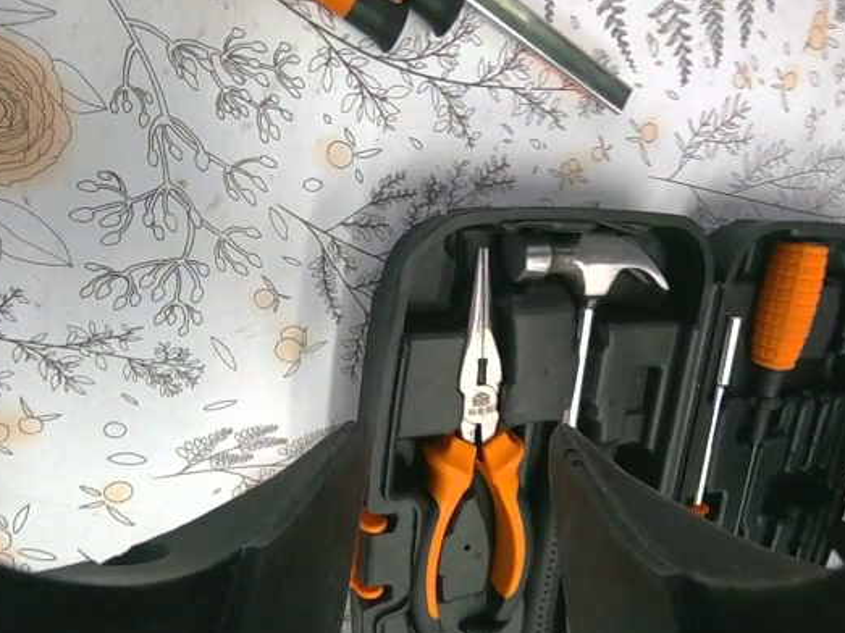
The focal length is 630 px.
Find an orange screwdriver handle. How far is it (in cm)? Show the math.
Pixel: (792, 288)
Edges: (772, 368), (803, 242)
Apparent size = √((803 - 772)² + (368 - 242)²) = 130 px
Actual size ≈ 6.1 cm
Distance from the camera = focal length · actual size / apparent size = 630 · 6.1 / 130 = 29.6 cm
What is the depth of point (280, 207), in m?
0.205
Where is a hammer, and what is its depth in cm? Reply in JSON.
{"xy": [590, 260], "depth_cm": 23.1}
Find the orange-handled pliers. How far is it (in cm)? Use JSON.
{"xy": [483, 446], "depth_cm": 23.9}
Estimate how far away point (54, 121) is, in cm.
17.1
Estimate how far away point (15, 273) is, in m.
0.177
